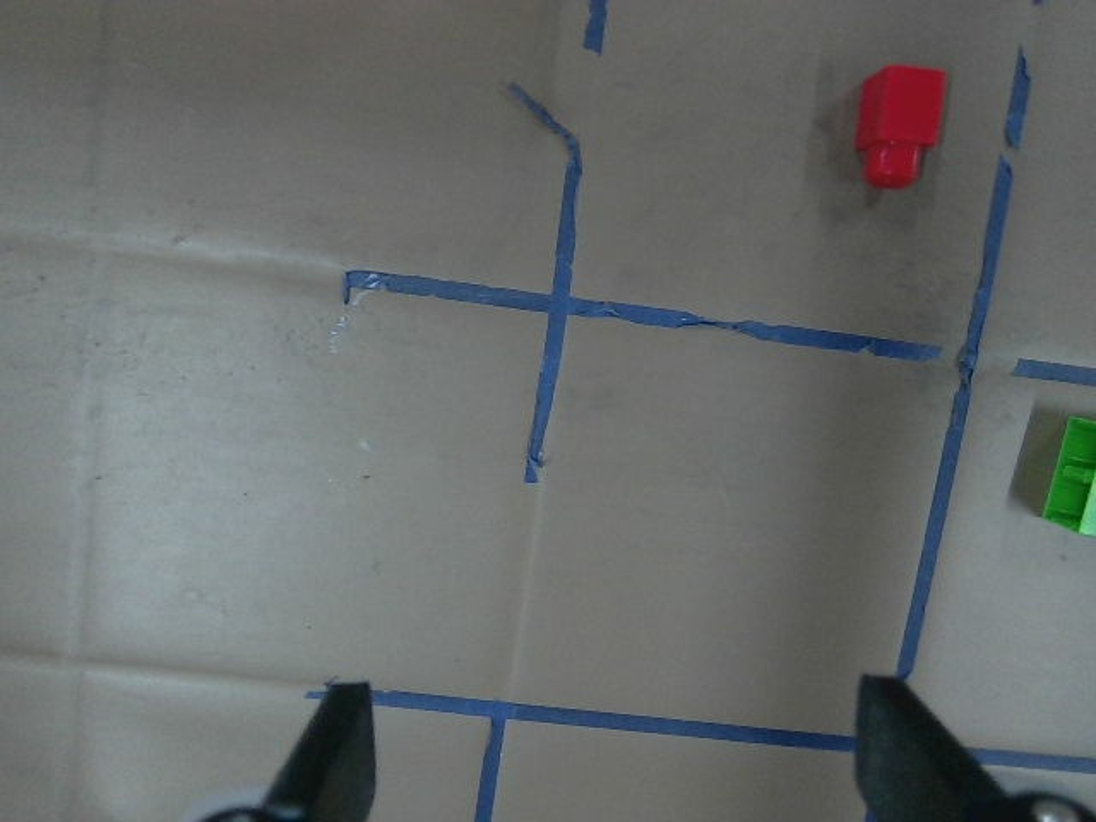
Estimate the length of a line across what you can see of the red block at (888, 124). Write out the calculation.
True size ≈ 4.0 cm
Edge pixels: (860, 121), (939, 132)
Size in the image = √((939 - 860)² + (132 - 121)²) = 80 px
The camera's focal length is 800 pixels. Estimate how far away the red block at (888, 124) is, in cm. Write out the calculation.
Depth = focal length × true size / size in the image = 800 × 4.0 / 80 = 40.0 cm
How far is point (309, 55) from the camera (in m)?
0.417
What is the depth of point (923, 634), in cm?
48.0
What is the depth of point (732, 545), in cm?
46.6
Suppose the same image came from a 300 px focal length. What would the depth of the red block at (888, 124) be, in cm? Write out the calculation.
Depth = focal length × true size / size in the image = 300 × 4.0 / 80 = 15.0 cm
